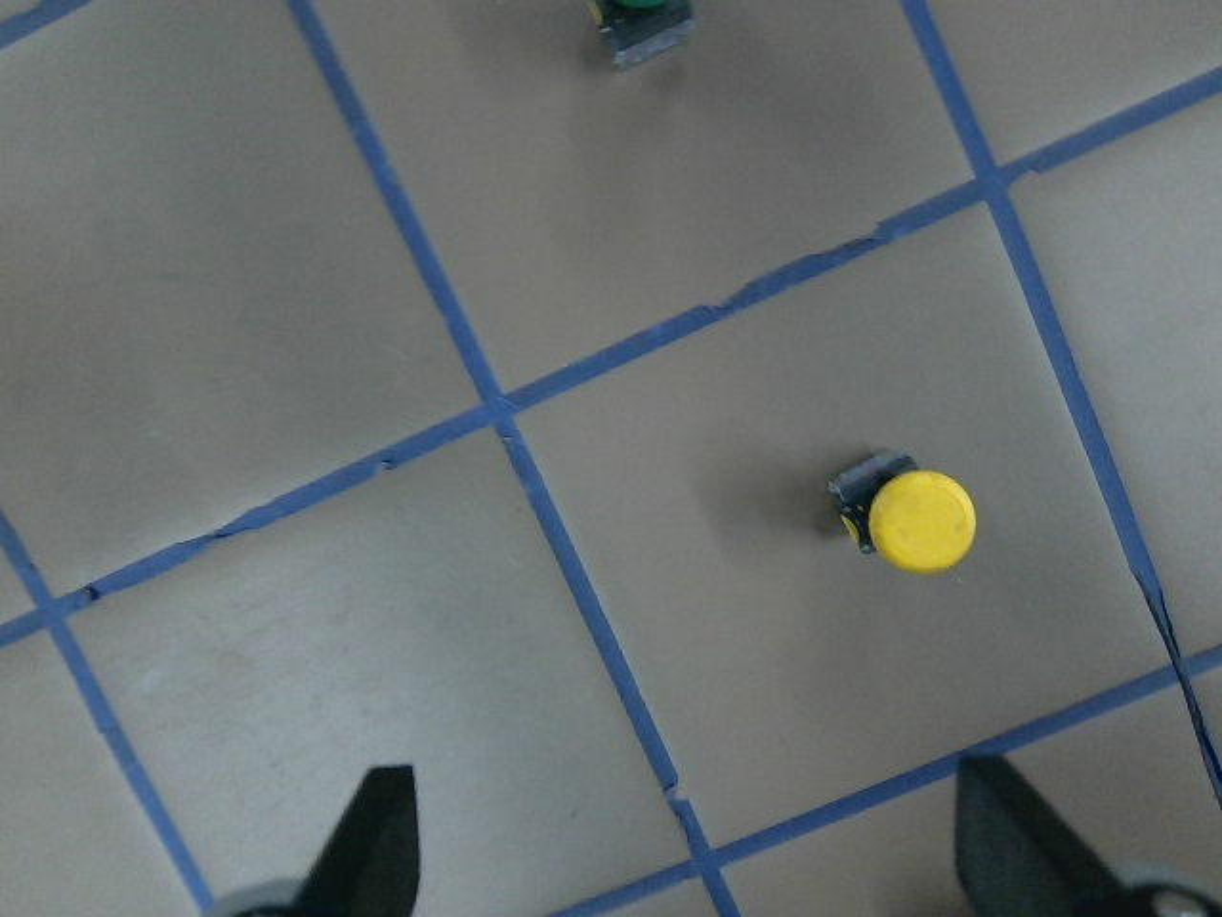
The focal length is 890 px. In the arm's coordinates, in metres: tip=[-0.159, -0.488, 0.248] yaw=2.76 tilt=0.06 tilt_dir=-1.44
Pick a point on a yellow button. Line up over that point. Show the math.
Yellow button: pixel (923, 516)
Going straight down, the gripper lands at: (660, 553)
Gap right in the image ≈ 0.097 m
Gap up in the image ≈ 0.024 m
Image right, in the arm's axes = (cos(yaw), sin(yaw)) = (cos(2.76), sin(2.76)) = (-0.928, 0.372)
Image up, in the arm's axes = (-sin(yaw), cos(yaw)) = (-0.372, -0.928)
Move = gap right × image right + gap up × image up = 0.097 × (-0.928, 0.372) + 0.024 × (-0.372, -0.928) = (-0.099, 0.014) m
New position = tip + move = (-0.159, -0.488) + (-0.099, 0.014) = (-0.258, -0.474) m
Length of the move = √((-0.099)² + 0.014²) = 0.100 m
Already lined up (within 0.02 m)? 0.100 ≥ 0.02, so no
